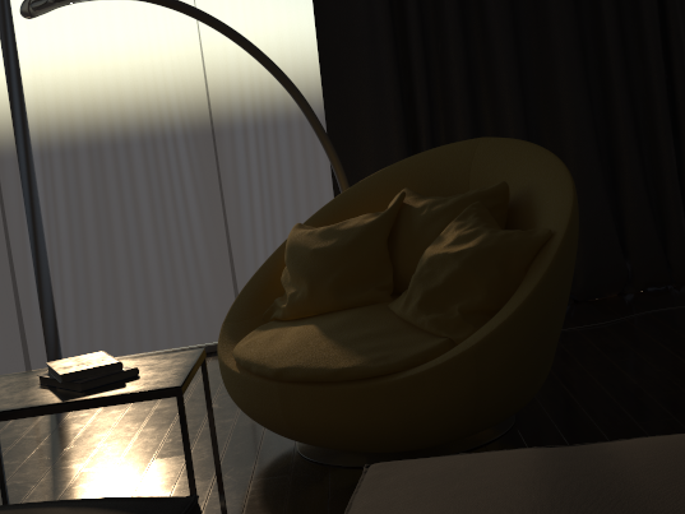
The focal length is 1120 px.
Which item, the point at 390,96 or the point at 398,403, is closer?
the point at 398,403

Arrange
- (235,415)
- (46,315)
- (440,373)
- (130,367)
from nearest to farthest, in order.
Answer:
(130,367), (440,373), (235,415), (46,315)

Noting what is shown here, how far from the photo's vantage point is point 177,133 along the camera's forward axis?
588 centimetres

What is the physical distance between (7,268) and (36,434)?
4.29 feet

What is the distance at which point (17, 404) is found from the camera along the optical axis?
9.12 ft

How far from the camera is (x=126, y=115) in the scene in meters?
5.84

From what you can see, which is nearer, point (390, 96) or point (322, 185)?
point (390, 96)

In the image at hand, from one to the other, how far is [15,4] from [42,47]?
248 millimetres

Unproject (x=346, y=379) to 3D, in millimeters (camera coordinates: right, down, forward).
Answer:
(14, 379, 3546)

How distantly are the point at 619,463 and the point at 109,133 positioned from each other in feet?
14.1

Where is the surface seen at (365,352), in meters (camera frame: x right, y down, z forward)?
(0.07, 0.30, 3.61)

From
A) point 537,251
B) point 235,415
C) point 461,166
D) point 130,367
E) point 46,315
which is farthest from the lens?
point 46,315

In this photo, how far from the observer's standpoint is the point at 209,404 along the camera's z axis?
10.4 ft

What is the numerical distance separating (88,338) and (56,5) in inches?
87.8

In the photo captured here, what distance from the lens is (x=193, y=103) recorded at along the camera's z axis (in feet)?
19.3

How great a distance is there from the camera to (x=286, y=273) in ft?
14.4

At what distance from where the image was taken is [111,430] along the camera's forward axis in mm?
4748

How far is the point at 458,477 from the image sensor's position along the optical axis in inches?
87.2

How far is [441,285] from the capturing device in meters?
3.66

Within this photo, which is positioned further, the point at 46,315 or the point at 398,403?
the point at 46,315

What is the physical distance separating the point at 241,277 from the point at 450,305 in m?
2.55

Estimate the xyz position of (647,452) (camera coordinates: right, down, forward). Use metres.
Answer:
(0.59, 0.38, 2.17)

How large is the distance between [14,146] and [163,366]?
3.25 metres
